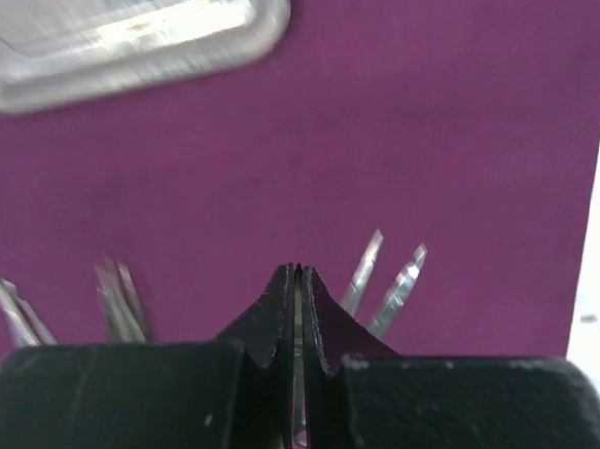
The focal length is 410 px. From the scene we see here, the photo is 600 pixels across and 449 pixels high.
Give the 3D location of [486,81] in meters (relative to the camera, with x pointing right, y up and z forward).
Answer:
(0.106, 0.082, 0.230)

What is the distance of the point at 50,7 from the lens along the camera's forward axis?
26.3 cm

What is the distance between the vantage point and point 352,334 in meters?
0.084

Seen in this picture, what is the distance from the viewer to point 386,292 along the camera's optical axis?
0.942 ft

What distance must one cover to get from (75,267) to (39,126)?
11.5 cm

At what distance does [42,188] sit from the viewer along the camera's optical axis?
1.028ft

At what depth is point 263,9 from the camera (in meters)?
0.238

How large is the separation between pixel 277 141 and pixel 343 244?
3.26 inches

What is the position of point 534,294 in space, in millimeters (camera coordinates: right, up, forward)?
(157, -47, 268)

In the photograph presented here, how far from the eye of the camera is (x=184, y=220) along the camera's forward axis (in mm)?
299

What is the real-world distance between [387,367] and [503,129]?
24.3 centimetres

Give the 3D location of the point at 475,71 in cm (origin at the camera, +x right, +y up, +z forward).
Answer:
(10.0, 8.7, 22.9)

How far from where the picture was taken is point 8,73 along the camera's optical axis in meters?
0.285

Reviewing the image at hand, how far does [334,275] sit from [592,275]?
0.548 ft

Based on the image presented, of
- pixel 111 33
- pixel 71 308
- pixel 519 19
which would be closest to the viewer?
pixel 519 19

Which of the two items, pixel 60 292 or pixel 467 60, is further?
pixel 60 292

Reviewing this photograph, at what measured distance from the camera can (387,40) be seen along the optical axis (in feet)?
0.760

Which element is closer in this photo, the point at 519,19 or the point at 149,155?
the point at 519,19

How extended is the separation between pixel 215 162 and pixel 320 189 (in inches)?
2.93

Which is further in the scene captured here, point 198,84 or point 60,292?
point 60,292

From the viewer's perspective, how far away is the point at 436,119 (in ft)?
0.793

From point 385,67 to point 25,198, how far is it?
29.1 centimetres

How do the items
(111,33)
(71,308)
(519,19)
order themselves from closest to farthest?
(519,19) → (111,33) → (71,308)
